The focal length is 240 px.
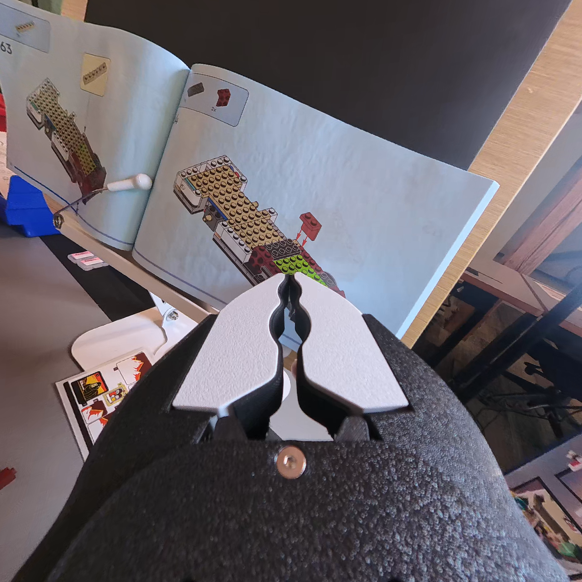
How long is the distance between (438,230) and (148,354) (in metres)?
0.315

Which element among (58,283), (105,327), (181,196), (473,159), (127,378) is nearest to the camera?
(473,159)

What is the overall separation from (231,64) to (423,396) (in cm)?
19.6

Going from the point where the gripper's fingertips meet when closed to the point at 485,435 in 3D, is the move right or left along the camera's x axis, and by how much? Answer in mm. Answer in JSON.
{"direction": "right", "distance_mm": 1093}

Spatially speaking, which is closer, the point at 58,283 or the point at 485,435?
the point at 58,283

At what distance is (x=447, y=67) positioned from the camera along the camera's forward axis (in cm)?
11.7

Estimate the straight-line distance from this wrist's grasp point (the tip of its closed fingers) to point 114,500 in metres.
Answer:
0.115

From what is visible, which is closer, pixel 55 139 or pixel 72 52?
pixel 72 52

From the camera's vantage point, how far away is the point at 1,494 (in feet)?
0.571

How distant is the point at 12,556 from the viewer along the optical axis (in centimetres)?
15.5

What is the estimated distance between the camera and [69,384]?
9.56 inches

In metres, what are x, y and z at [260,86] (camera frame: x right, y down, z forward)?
(-0.017, -0.111, 0.132)

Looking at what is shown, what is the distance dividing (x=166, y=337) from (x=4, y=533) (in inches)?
7.48

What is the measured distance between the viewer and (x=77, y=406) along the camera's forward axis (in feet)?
0.754

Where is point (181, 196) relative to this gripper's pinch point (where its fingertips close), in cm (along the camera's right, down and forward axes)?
(-6.9, -5.2, 1.0)

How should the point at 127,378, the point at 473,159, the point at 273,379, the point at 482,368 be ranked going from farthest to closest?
the point at 482,368, the point at 127,378, the point at 473,159, the point at 273,379

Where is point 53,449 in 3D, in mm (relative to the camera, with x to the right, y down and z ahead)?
(-196, 131, 202)

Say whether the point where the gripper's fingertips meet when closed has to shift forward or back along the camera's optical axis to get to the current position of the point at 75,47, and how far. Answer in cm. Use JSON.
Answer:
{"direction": "forward", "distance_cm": 2.4}

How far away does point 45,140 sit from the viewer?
7.73 inches

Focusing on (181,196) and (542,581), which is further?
(181,196)

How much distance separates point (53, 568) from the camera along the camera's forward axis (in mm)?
40

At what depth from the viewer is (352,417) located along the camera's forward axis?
0.201 ft

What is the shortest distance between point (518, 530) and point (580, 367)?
1.904 metres

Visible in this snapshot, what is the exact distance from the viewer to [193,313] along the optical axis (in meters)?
0.160

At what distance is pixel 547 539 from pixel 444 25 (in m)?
0.348

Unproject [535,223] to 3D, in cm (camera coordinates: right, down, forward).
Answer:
(182.6, -50.2, 182.6)

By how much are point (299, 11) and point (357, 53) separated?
4.2 cm
